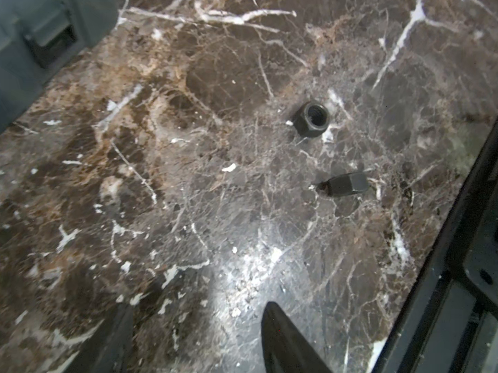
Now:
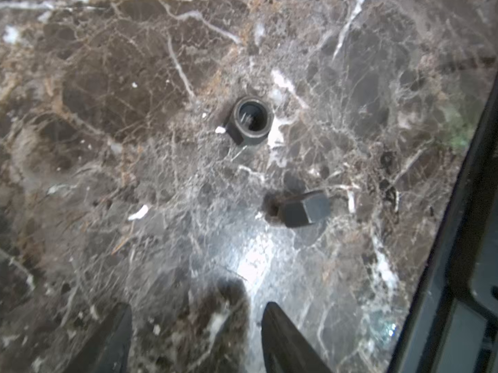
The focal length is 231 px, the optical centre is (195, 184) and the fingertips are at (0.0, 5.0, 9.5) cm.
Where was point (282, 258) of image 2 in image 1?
[325, 220]
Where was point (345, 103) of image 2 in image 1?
[379, 122]
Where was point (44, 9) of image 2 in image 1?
[179, 21]
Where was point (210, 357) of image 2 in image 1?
[269, 278]
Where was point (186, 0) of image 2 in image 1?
[273, 31]
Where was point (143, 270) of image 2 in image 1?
[229, 207]
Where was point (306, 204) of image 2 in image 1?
[352, 177]
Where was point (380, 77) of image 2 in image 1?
[406, 108]
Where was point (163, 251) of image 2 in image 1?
[243, 197]
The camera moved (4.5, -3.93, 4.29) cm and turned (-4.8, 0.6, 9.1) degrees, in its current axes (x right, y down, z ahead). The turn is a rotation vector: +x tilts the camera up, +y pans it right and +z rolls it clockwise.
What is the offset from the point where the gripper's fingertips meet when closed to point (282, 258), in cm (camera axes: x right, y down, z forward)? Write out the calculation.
In image 1: (325, 220)
Lens distortion: small
Without the rotation = (325, 220) rotated by (4.8, -0.6, -9.1) degrees = (324, 180)
Disparity in y = 180 - 258 = -78 px
Pixels from centre = 180 - 184 = -4 px
Depth = (focal length * move down - pixels from centre * move ahead) / disparity = (231 * (-3.93) - (-4) * 4.29) / (-78) = (-907.83 - (-17.16)) / (-78) = -890.67 / (-78) = 11.4 cm
Right of the camera ~ 4.3 cm
Down from the camera ~ 3.4 cm
From the fingertips = (right, down, depth) - fingertips = (4.3, 3.4, 11.4) - (0.0, 5.0, 9.5) = (4.3, -1.6, 1.9) cm
Between the fingers? no
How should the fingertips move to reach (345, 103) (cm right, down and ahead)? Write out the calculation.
In image 1: (379, 122)
Lens distortion: small
Without the rotation = (379, 122) rotated by (4.8, -0.6, -9.1) degrees = (367, 72)
Disparity in y = 72 - 103 = -31 px
Pixels from centre = 72 - 184 = -112 px
Depth = (focal length * move down - pixels from centre * move ahead) / disparity = (231 * (-3.93) - (-112) * 4.29) / (-31) = (-907.83 - (-480.48)) / (-31) = -427.35 / (-31) = 13.8 cm
Right of the camera ~ 9.0 cm
Down from the camera ~ -4.5 cm
From the fingertips = (right, down, depth) - fingertips = (9.0, -4.5, 13.8) - (0.0, 5.0, 9.5) = (9.0, -9.5, 4.3) cm
Between the fingers? no
